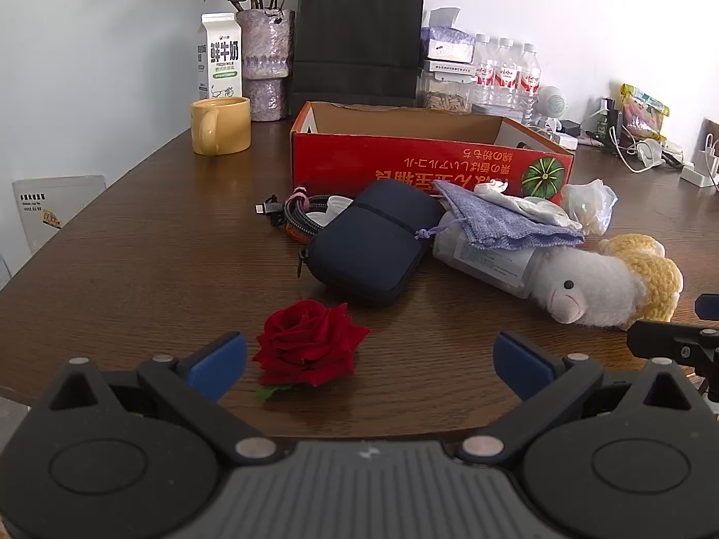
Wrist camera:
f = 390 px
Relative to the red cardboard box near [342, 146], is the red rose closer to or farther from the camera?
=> Closer.
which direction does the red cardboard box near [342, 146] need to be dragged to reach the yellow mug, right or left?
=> Left.
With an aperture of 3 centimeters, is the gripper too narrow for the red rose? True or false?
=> True.
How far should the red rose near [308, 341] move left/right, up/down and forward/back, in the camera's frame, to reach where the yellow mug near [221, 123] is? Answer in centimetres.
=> Left by 18.8 centimeters, up by 22.0 centimeters and forward by 33.9 centimeters.
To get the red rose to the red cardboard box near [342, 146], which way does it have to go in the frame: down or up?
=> Up.
